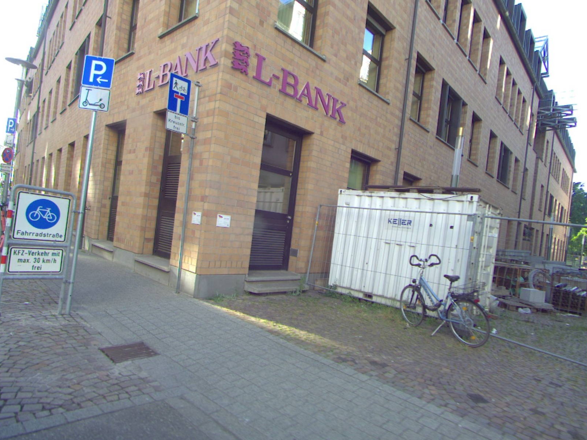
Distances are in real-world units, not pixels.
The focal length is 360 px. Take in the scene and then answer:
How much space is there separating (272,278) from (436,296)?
11.0 feet

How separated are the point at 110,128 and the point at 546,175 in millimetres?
34407

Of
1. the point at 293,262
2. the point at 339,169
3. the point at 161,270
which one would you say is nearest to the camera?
the point at 161,270

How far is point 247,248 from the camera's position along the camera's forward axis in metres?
7.17

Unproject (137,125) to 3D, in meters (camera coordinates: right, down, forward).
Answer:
(-3.77, -2.20, 8.86)

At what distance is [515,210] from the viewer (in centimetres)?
2375

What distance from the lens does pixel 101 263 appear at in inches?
355

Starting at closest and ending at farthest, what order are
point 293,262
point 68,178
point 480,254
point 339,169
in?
1. point 480,254
2. point 293,262
3. point 339,169
4. point 68,178

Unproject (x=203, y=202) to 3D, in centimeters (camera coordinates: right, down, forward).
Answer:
(-161, -29, 655)

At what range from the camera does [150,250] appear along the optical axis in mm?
8444

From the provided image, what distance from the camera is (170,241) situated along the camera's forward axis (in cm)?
807

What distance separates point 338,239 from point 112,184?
6.84 m

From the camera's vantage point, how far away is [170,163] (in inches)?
330

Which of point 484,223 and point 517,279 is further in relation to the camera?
point 517,279

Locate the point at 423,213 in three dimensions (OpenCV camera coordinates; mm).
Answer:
(2423, -118, 6730)

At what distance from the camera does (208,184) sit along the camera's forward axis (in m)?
6.48

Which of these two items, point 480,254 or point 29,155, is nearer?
point 480,254

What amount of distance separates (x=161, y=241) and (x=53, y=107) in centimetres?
1617

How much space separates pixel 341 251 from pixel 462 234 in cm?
262

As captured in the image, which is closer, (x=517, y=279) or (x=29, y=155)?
(x=517, y=279)

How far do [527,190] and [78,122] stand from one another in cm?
2792

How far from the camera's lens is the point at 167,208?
830 centimetres

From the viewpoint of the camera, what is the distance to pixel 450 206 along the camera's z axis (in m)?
6.82
